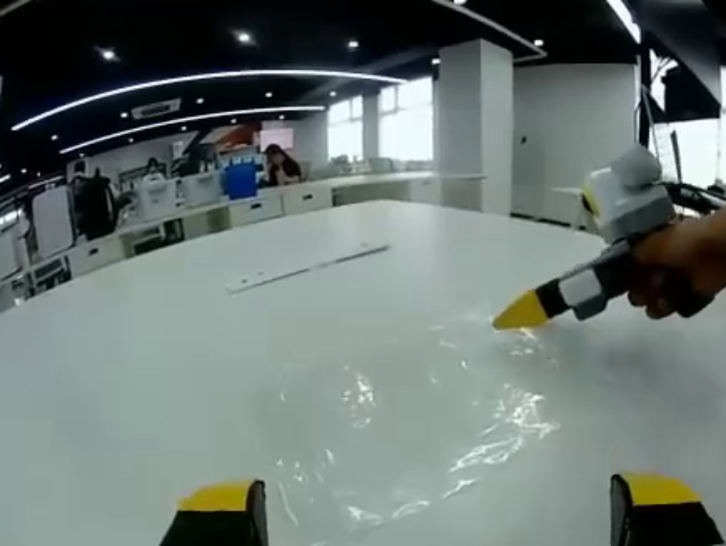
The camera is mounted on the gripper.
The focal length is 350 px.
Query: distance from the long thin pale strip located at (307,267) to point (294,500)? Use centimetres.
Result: Roughly 42.8 centimetres in a straight line.
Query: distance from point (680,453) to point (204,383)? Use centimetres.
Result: Roughly 37.3 centimetres in a straight line.
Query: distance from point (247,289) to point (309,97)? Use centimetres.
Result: Roughly 649.8 centimetres in a straight line.
